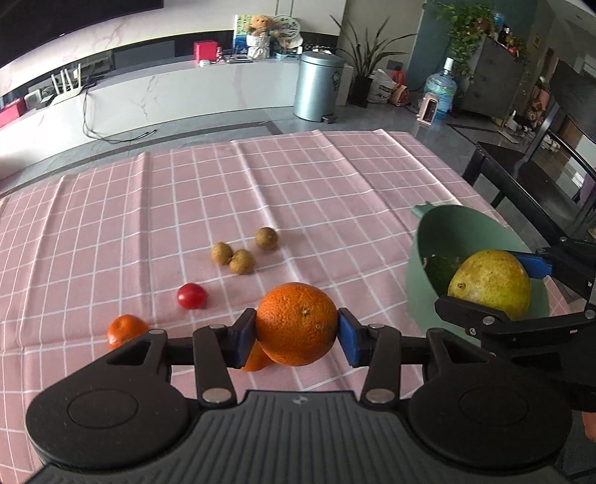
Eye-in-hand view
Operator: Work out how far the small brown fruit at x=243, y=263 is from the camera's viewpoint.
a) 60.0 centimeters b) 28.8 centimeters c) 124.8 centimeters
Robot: b) 28.8 centimeters
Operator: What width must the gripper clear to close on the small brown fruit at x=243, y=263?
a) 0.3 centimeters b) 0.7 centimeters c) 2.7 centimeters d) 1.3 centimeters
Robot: c) 2.7 centimeters
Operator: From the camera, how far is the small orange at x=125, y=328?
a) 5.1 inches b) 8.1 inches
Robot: b) 8.1 inches
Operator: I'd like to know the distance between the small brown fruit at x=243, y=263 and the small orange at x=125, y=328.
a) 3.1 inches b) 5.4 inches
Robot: b) 5.4 inches
